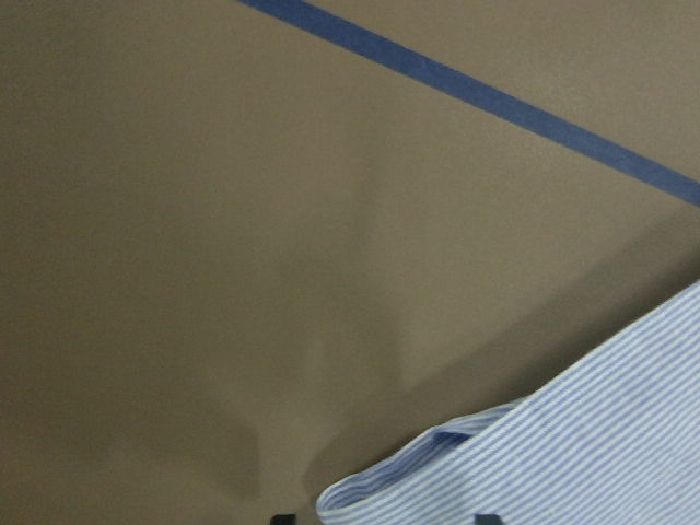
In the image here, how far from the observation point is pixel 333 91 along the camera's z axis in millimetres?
180

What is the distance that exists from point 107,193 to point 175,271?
0.033 meters

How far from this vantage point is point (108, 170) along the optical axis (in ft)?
0.536

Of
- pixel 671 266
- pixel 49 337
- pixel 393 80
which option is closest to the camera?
pixel 49 337

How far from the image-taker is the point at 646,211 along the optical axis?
205 mm

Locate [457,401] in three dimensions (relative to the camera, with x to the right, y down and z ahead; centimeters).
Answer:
(3.9, 5.0, 18.6)

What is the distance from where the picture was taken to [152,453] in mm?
163

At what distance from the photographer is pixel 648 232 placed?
0.205 m

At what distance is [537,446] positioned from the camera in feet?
0.533

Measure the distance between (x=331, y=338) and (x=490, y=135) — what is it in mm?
97

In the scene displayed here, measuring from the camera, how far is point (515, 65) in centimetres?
19.5

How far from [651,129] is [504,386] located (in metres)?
0.121

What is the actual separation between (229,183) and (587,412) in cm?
14.2

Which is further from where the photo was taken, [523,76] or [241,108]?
[523,76]

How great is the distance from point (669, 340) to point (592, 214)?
0.054 m

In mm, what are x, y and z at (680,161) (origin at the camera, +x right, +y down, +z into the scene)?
(137, -43, 210)

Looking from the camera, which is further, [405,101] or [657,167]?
[657,167]

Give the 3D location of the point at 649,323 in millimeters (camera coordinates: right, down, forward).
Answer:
(103, 20, 176)

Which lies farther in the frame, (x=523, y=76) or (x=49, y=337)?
(x=523, y=76)

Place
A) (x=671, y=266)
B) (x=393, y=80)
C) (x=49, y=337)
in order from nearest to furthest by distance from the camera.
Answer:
1. (x=49, y=337)
2. (x=393, y=80)
3. (x=671, y=266)

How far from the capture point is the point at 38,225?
0.158 metres

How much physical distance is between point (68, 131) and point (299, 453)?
0.423 ft

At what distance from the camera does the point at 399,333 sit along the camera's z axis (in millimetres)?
182
